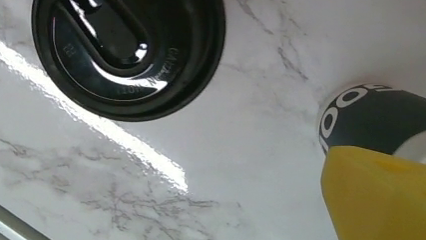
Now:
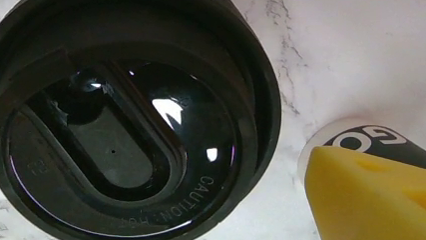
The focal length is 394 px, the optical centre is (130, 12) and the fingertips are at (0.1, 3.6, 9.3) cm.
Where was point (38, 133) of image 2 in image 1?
[68, 23]
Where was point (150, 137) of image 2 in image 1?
[134, 20]
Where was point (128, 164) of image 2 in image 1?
[122, 40]
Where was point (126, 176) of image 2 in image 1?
[121, 50]
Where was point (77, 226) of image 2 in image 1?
[97, 94]
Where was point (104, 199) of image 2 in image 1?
[109, 68]
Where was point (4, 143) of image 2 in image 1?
[49, 29]
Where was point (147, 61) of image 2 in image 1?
out of view
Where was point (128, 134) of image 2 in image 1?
[121, 19]
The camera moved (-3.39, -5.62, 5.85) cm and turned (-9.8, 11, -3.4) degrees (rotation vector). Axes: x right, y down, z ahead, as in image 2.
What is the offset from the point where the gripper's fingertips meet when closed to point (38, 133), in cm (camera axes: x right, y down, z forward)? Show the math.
Match in image 1: (68, 23)
Lens distortion: small
With the camera's turn undone = (68, 23) rotated by (9.8, -11, 3.4) degrees = (-13, -52)
Parallax in y = -52 - 133 = -185 px
Pixels from centre = -52 - 12 = -64 px
Depth = (focal length · move down - pixels from centre · move ahead) / parallax = (394 · (-5.62) - (-64) · 5.85) / (-185) = (-2214.28 - (-374.4)) / (-185) = -1839.88 / (-185) = 9.9 cm
Right of the camera = (x - centre x) · depth / focal length = (38 - 130) · 9.9 / 394 = -2.3 cm
Down from the camera = (y - centre y) · depth / focal length = (133 - 12) · 9.9 / 394 = 3.0 cm
From the fingertips = (right, down, depth) - fingertips = (-2.3, 3.0, 9.9) - (0.1, 3.6, 9.3) = (-2.4, -0.6, 0.6) cm
Between the fingers? maybe
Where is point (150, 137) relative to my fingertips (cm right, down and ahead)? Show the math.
Match in image 1: (134, 20)
Lens distortion: small
With the camera's turn undone = (134, 20) rotated by (9.8, -11, 3.4) degrees = (59, -51)
Parallax in y = -51 - 137 = -188 px
Pixels from centre = -51 - 12 = -63 px
Depth = (focal length · move down - pixels from centre · move ahead) / parallax = (394 · (-5.62) - (-63) · 5.85) / (-188) = (-2214.28 - (-368.55)) / (-188) = -1845.73 / (-188) = 9.8 cm
Right of the camera = (x - centre x) · depth / focal length = (150 - 130) · 9.8 / 394 = 0.5 cm
Down from the camera = (y - centre y) · depth / focal length = (137 - 12) · 9.8 / 394 = 3.1 cm
From the fingertips = (right, down, depth) - fingertips = (0.5, 3.1, 9.8) - (0.1, 3.6, 9.3) = (0.4, -0.5, 0.5) cm
Between the fingers? maybe
